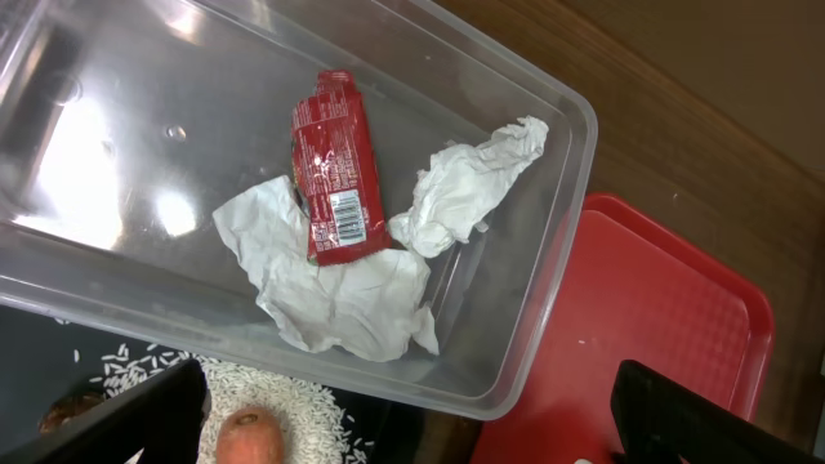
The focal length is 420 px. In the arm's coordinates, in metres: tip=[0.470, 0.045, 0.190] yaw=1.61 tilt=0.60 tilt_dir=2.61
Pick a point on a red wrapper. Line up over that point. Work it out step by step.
Red wrapper: at (338, 168)
Spot straight below the gripper: (317, 299)
Error right in the image ≈ 0.011 m
Error up in the image ≈ 0.077 m
Image right, in the arm's axes = (cos(yaw), sin(yaw)) = (cos(1.61), sin(1.61)) = (-0.039, 0.999)
Image up, in the arm's axes = (-sin(yaw), cos(yaw)) = (-0.999, -0.039)
Move = error right * image right + error up * image up = 0.011 * (-0.039, 0.999) + 0.077 * (-0.999, -0.039) = (-0.077, 0.008) m
Target = tip + move = (0.470, 0.045) + (-0.077, 0.008) = (0.393, 0.053) m
Length of the move = sqrt((-0.077)^2 + 0.008^2) = 0.077 m
Already lined up (within 0.02 m)? 0.077 >= 0.02, so no
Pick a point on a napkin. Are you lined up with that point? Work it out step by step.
Napkin: at (348, 297)
Spot straight below the gripper: (317, 299)
Error right in the image ≈ 0.021 m
Error up in the image ≈ -0.001 m
Image right, in the arm's axes = (cos(yaw), sin(yaw)) = (cos(1.61), sin(1.61)) = (-0.039, 0.999)
Image up, in the arm's axes = (-sin(yaw), cos(yaw)) = (-0.999, -0.039)
Move = error right * image right + error up * image up = 0.021 * (-0.039, 0.999) + (-0.001) * (-0.999, -0.039) = (0.000, 0.021) m
Target = tip + move = (0.470, 0.045) + (0.000, 0.021) = (0.470, 0.066) m
Length of the move = sqrt(0.000^2 + 0.021^2) = 0.021 m
Lined up (within 0.02 m)? 0.021 >= 0.02, so no
